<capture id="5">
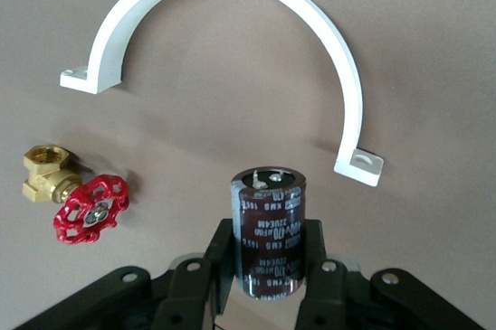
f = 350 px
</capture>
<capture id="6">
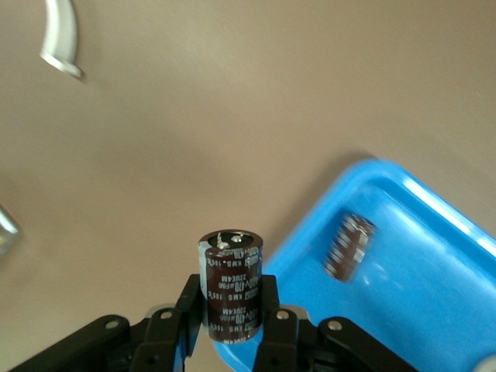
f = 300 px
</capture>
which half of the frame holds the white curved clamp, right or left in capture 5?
right
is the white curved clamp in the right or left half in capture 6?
left
